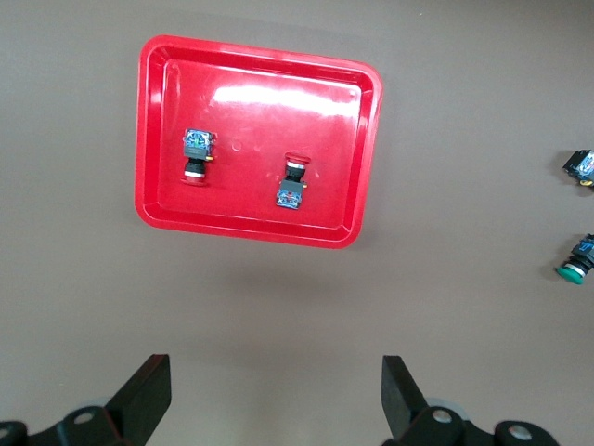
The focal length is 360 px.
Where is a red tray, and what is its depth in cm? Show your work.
Pixel: (271, 104)
Opposite edges: (138, 128), (371, 159)
Size in the image = √((371 - 138)² + (159 - 128)²) = 235 px
Actual size ≈ 33.0 cm
Depth = focal length × actual size / size in the image = 360 × 33.0 / 235 = 50.6 cm
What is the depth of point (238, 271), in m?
0.574
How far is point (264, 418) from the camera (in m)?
0.631
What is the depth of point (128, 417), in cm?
11.5
